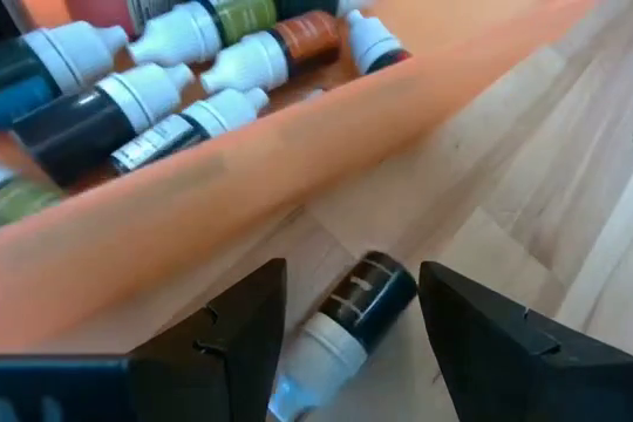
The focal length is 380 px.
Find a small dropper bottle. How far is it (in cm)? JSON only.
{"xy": [222, 113], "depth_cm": 10.3}
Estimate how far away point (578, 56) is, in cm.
19.0
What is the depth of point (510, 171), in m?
0.150
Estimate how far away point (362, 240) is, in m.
0.123
